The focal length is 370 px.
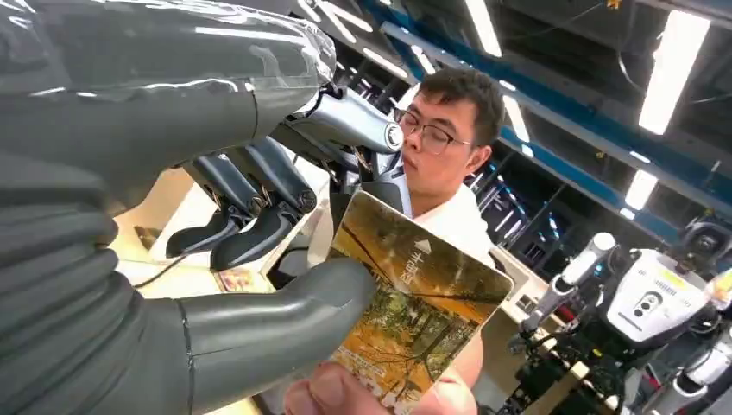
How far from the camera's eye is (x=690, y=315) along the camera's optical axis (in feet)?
4.756

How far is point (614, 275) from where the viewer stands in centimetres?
167.1

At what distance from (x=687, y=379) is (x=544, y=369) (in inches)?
21.21

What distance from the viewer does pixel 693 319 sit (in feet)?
4.848

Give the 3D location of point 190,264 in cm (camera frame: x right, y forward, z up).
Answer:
(-26.1, 52.9, -8.0)

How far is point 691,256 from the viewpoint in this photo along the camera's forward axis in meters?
1.572

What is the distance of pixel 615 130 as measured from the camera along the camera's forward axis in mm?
3654

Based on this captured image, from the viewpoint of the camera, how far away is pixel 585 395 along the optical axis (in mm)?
1729

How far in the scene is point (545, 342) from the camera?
6.151 feet

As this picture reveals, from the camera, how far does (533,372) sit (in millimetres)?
1802

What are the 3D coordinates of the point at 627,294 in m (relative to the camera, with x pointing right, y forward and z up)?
(1.095, 1.563, -0.363)
